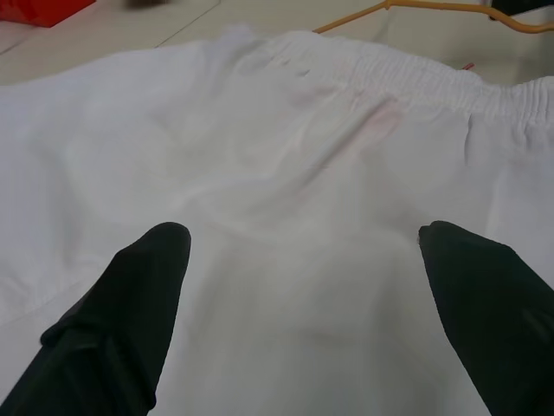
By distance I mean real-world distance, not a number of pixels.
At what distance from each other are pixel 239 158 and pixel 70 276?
103mm

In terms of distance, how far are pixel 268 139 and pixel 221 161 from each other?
31 millimetres

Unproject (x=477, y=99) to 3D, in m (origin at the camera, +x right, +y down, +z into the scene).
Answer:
(0.123, -0.067, 0.205)

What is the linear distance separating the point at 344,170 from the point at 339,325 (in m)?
0.08

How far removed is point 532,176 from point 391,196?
0.07 meters

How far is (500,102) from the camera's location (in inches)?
7.86

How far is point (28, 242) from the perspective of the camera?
0.563 feet

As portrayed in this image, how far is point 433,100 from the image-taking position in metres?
0.21

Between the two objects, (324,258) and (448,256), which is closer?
(448,256)

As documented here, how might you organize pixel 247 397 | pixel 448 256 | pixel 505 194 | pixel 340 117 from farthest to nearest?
pixel 340 117
pixel 505 194
pixel 247 397
pixel 448 256

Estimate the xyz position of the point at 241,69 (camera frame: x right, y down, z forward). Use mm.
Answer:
(-25, -106, 259)

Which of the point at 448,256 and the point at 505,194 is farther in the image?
the point at 505,194

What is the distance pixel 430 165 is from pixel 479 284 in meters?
0.12

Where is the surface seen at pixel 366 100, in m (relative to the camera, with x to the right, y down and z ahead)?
(0.058, -0.069, 0.217)

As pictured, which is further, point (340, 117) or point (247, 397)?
point (340, 117)

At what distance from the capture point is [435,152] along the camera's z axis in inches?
7.04

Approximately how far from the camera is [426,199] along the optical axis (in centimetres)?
15.9

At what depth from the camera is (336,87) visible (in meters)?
0.23

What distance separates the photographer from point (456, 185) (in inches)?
6.41

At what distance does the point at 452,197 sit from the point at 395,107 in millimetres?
77

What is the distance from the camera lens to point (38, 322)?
143mm

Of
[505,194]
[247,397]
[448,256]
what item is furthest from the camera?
[505,194]

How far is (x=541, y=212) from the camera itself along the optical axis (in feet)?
0.48
